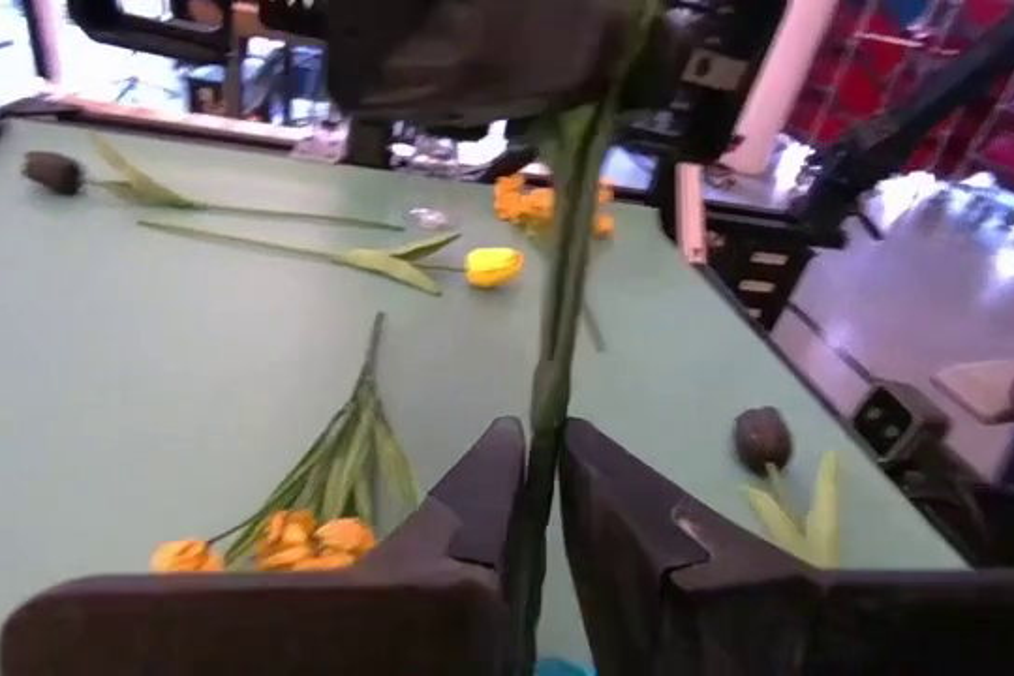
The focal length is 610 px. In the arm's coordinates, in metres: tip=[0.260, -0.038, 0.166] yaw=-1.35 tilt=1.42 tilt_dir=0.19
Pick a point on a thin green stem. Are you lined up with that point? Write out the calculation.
Thin green stem: pixel (556, 338)
Spot straight below the gripper: (541, 449)
Error right in the picture ≈ -0.002 m
Error up in the picture ≈ 0.006 m
Picture right, in the arm's axes = (cos(yaw), sin(yaw)) = (cos(-1.35), sin(-1.35)) = (0.219, -0.976)
Picture up, in the arm's axes = (-sin(yaw), cos(yaw)) = (0.976, 0.219)
Move = error right · picture right + error up · picture up = -0.002 · (0.219, -0.976) + 0.006 · (0.976, 0.219) = (0.005, 0.003) m
Target = tip + move = (0.260, -0.038) + (0.005, 0.003) = (0.265, -0.035) m
Distance to move = √(0.005² + 0.003²) = 0.006 m
Lined up (within 0.02 m)? 0.006 < 0.02, so yes
